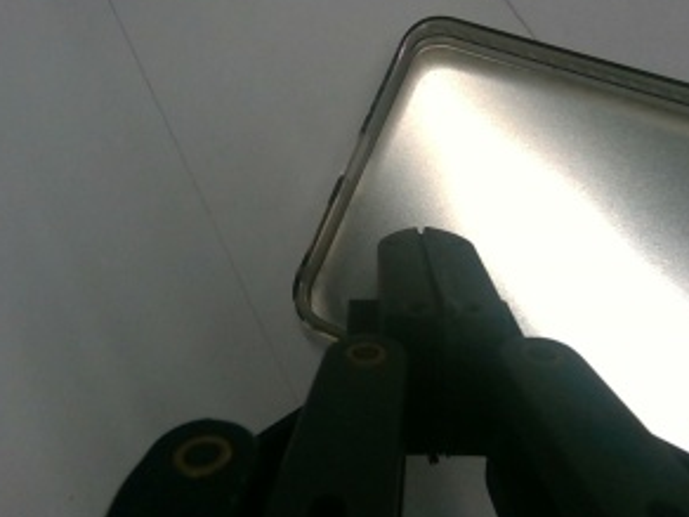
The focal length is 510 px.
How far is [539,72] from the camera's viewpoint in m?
0.120

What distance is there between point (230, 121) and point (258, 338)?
0.056 meters

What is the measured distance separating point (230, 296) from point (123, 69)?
0.235 ft

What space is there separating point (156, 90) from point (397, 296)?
0.320ft

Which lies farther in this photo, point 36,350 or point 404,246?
point 36,350

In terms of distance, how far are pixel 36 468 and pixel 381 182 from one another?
0.104 meters

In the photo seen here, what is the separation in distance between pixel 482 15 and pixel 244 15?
6.3 centimetres

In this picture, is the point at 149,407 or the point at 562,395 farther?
the point at 149,407

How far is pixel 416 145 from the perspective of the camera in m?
0.122

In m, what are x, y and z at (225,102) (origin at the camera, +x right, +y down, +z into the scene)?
(-0.031, -0.041, 0.134)

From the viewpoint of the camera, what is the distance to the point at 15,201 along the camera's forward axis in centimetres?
14.0

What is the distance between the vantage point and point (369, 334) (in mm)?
75

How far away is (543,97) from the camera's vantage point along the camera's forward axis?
0.119 metres

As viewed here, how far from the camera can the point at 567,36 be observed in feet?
0.398

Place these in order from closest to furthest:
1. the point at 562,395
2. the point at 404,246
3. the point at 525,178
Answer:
the point at 562,395 → the point at 404,246 → the point at 525,178

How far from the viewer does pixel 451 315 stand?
7.4 centimetres

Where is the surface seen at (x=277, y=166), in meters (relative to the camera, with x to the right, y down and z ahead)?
(-0.016, -0.023, 0.128)

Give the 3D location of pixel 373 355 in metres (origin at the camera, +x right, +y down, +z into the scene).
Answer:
(0.004, 0.013, 0.071)

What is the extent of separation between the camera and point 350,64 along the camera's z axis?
13.0 cm

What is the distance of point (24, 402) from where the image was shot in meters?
0.127

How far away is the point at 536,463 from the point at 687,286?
0.075 metres

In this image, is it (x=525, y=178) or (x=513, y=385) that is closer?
(x=513, y=385)

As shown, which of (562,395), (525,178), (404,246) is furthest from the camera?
(525,178)
